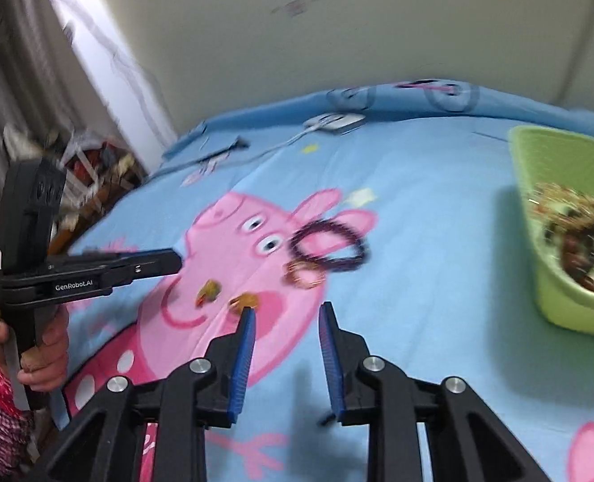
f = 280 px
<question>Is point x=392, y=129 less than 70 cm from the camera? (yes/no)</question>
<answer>Yes.</answer>
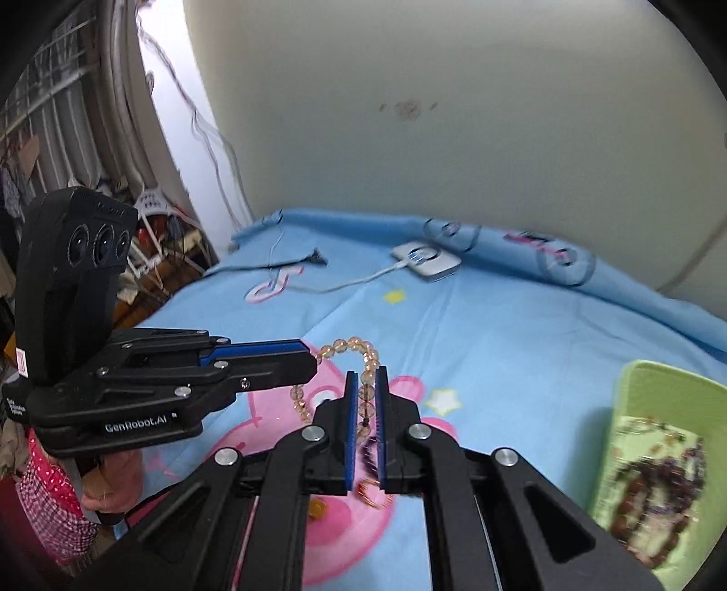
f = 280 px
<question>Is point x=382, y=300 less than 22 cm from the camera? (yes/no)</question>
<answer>No.</answer>
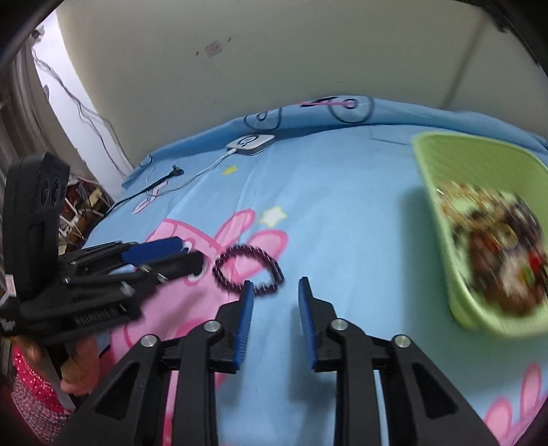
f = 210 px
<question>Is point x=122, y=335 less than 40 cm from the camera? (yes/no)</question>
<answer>Yes.</answer>
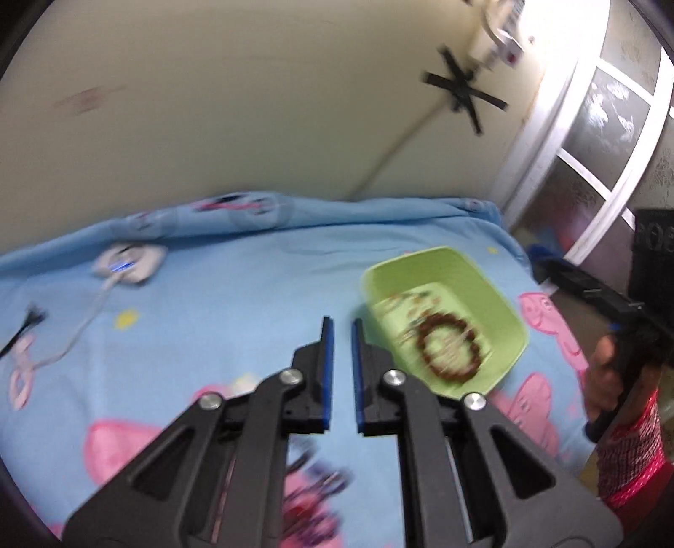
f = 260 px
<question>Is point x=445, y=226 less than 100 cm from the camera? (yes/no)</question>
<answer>Yes.</answer>
